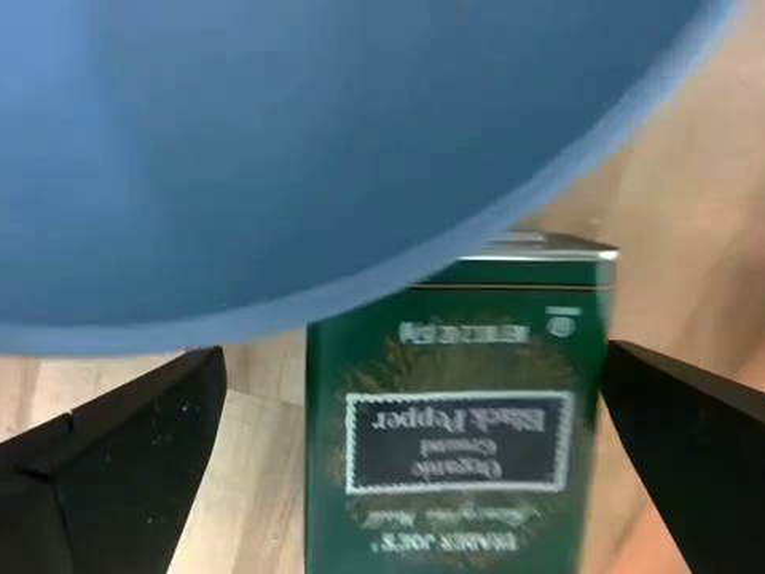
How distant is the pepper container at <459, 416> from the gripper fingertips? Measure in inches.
0.5 in
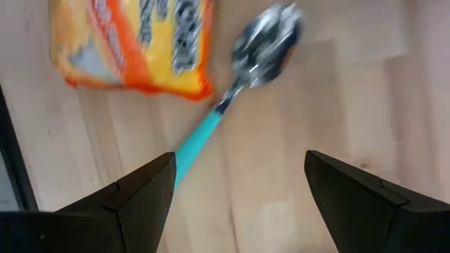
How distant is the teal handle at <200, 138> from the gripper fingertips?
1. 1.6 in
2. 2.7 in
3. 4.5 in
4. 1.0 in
2. 2.7 in
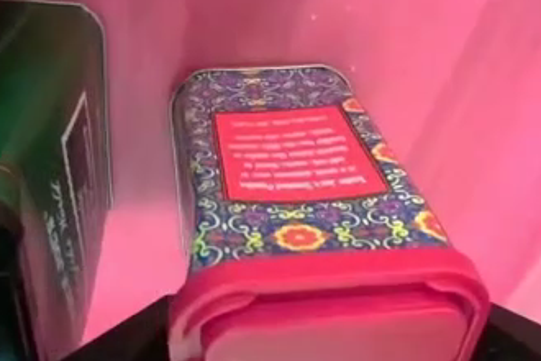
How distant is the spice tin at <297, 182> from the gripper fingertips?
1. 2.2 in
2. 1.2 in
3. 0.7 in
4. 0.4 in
2. 1.2 in
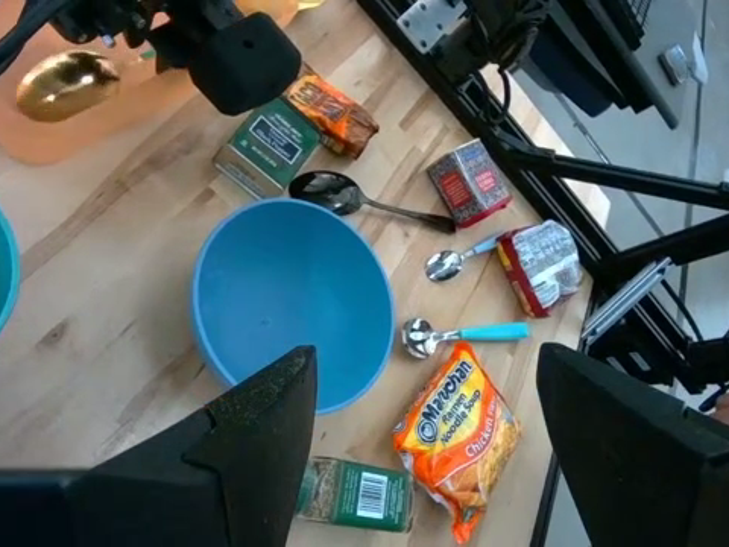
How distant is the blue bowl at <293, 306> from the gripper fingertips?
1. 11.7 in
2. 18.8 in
1. 11.7 in
